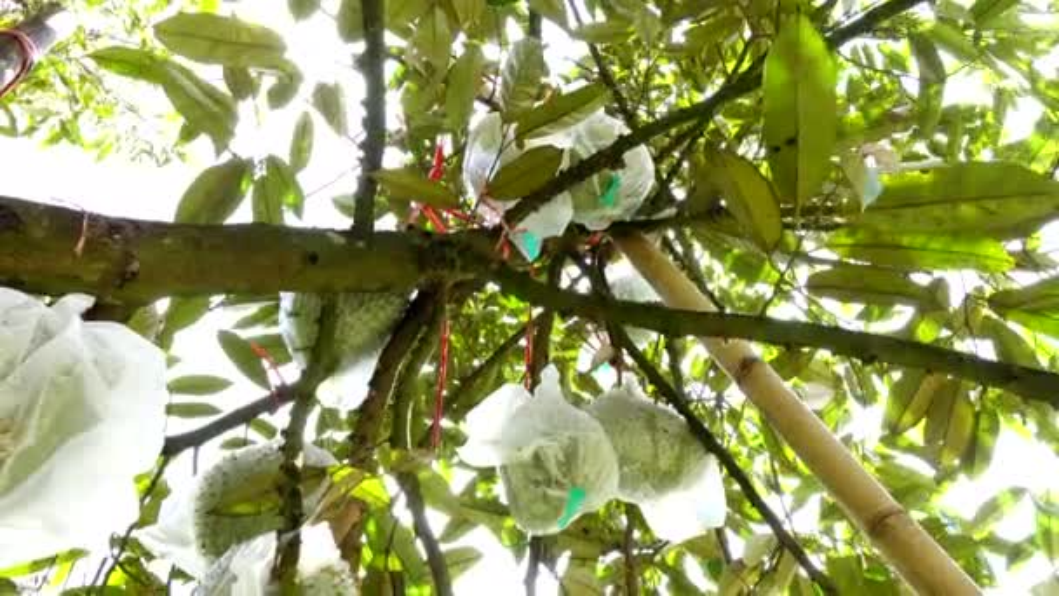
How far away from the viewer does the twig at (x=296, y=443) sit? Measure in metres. 1.97 meters
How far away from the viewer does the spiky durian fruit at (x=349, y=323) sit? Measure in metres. 2.21 meters
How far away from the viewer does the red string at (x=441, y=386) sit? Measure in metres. 2.23 meters
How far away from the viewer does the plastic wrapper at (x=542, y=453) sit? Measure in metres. 2.19 meters
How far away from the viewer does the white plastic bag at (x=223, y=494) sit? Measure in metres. 2.07 meters
